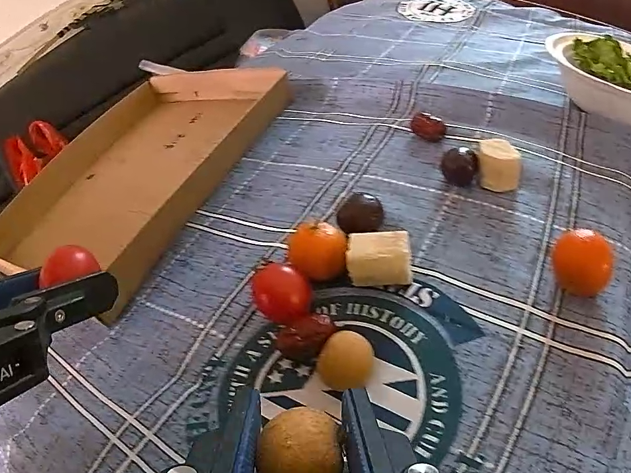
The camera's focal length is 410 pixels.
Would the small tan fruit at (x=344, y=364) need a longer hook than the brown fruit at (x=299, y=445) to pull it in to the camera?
yes
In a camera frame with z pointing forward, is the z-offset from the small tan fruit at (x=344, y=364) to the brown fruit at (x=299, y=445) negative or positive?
negative
